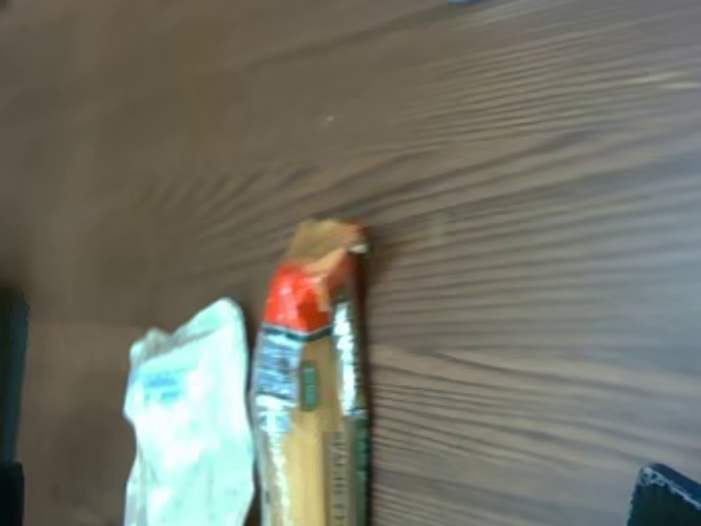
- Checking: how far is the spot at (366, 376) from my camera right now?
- ~40.8 centimetres
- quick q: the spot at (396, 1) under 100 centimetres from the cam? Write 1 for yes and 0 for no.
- 1
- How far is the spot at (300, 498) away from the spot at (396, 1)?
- ~31.6 centimetres
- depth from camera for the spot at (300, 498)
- ~36.7 centimetres
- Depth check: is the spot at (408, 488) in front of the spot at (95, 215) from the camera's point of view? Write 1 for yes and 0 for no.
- 1
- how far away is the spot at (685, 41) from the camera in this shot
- ~32.3 centimetres
